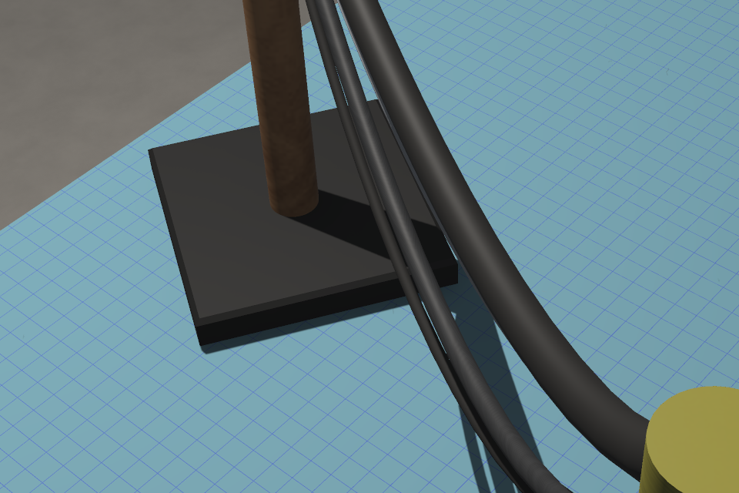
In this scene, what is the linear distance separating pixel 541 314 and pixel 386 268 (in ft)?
0.939

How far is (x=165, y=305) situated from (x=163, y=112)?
1.267m

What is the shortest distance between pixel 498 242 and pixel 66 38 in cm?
172.5

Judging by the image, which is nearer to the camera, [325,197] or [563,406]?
[563,406]

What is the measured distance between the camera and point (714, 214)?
0.592 m

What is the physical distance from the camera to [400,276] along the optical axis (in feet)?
1.276

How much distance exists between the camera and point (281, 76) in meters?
0.533

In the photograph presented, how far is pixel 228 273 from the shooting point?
1.837 feet

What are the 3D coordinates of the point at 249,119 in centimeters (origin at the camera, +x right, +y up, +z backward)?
(-5.5, 5.8, -65.4)

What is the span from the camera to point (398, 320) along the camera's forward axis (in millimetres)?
557

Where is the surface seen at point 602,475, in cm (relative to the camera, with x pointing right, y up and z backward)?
(8.2, -8.0, -49.9)

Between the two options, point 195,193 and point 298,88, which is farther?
point 195,193

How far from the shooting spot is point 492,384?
532 millimetres

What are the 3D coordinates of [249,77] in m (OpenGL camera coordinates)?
(-0.057, 0.080, -0.677)

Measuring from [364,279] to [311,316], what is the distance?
25 mm

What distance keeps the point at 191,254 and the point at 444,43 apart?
19.0cm

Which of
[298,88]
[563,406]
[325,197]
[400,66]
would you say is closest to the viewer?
[563,406]

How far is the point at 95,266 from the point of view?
58.9 centimetres

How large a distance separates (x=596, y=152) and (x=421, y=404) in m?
0.161

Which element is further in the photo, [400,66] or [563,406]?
[400,66]

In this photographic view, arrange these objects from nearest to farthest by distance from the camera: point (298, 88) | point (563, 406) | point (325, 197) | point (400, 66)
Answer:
point (563, 406), point (400, 66), point (298, 88), point (325, 197)

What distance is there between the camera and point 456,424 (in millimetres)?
519

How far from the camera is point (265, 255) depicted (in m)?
0.566
